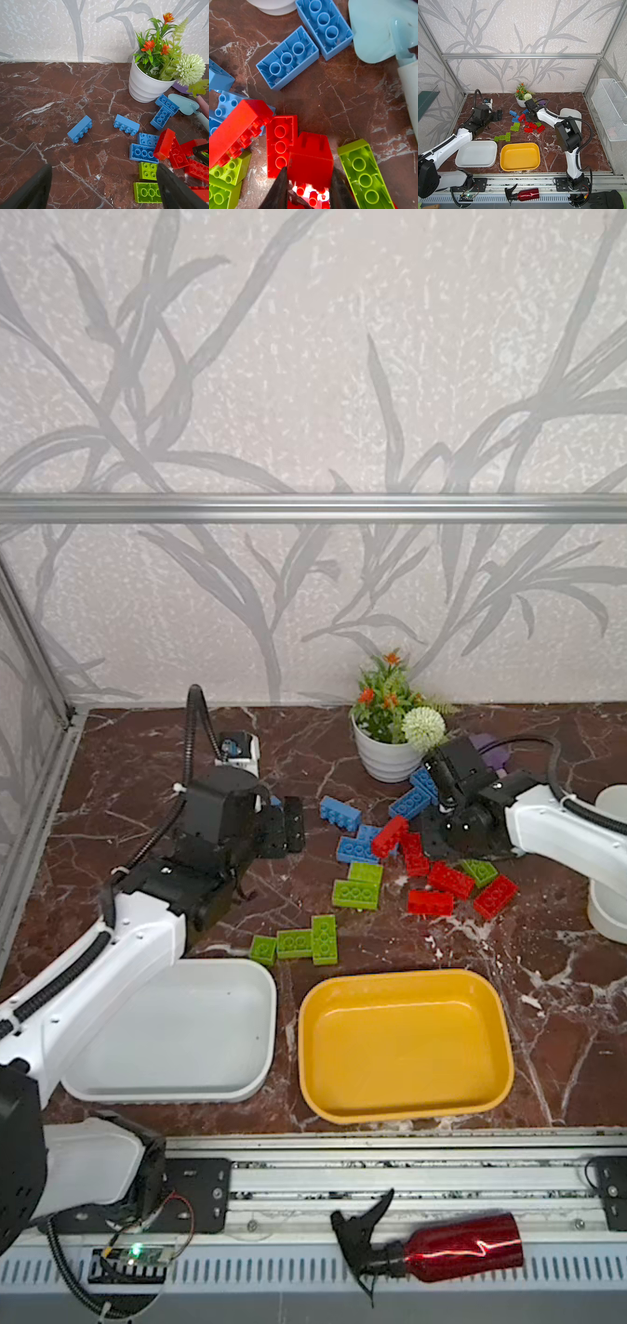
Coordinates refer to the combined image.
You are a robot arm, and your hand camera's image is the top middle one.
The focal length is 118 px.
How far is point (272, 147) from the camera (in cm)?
13.2
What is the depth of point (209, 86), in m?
0.132
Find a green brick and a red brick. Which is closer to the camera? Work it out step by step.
Green brick: at (364, 173), depth: about 11.7 cm
Red brick: at (309, 159), depth: about 8.2 cm
Depths: 8.2 < 11.7
Closer to the camera: red brick
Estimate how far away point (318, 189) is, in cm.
8.2
